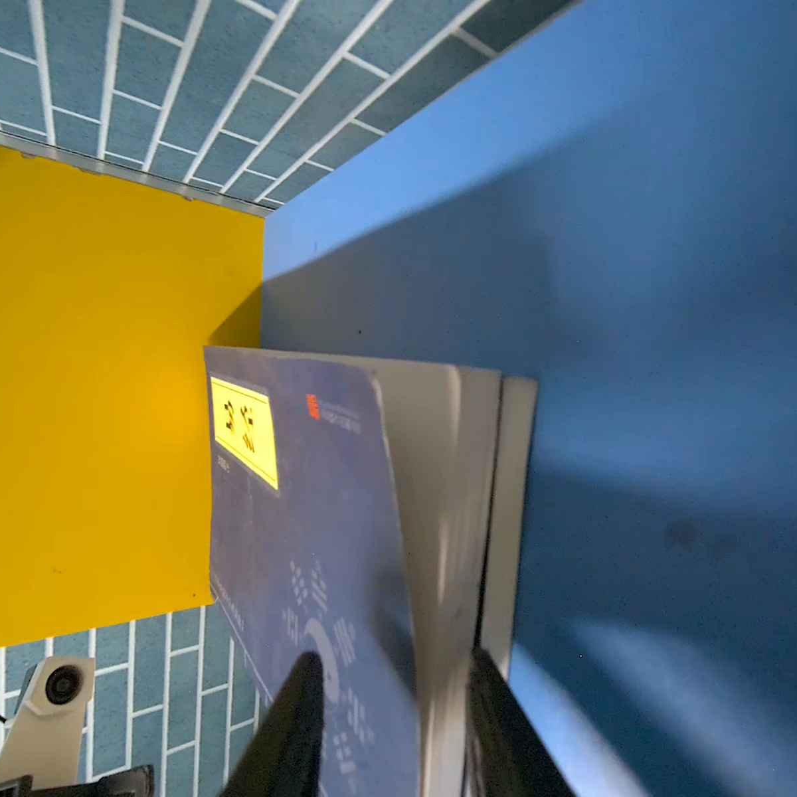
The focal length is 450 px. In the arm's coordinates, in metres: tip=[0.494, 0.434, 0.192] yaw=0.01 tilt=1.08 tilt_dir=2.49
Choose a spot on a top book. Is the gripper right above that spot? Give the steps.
Top book: pixel (309, 524)
Where the gripper would land: (382, 668)
Offset right in the picture ~ -0.026 m
Offset up in the picture ~ 0.025 m
Picture right, in the arm's axes = (cos(yaw), sin(yaw)) = (cos(0.01), sin(0.01)) = (1.000, 0.010)
Picture up, in the arm's axes = (-sin(yaw), cos(yaw)) = (-0.010, 1.000)
Move = offset right * picture right + offset up * picture up = -0.026 * (1.000, 0.010) + 0.025 * (-0.010, 1.000) = (-0.026, 0.025) m
Target = tip + move = (0.494, 0.434) + (-0.026, 0.025) = (0.468, 0.459) m
Length of the move = sqrt((-0.026)**2 + 0.025**2) = 0.036 m
Lined up (within 0.02 m)? 0.036 >= 0.02, so no
